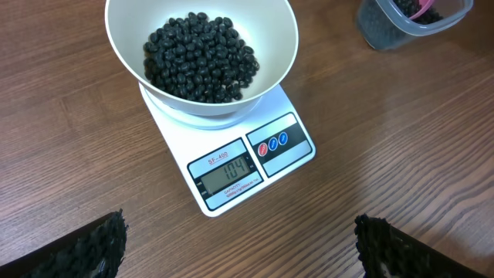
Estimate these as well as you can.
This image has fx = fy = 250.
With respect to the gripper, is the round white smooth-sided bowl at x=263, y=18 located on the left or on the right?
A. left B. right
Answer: B
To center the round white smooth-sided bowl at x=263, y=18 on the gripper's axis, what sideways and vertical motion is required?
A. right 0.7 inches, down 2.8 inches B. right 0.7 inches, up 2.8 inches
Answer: B
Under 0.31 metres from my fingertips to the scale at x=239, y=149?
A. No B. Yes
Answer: B
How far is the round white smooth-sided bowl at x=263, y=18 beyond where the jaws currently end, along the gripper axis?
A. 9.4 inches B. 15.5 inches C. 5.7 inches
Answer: A
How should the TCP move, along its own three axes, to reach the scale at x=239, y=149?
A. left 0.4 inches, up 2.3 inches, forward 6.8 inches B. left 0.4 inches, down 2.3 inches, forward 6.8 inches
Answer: B
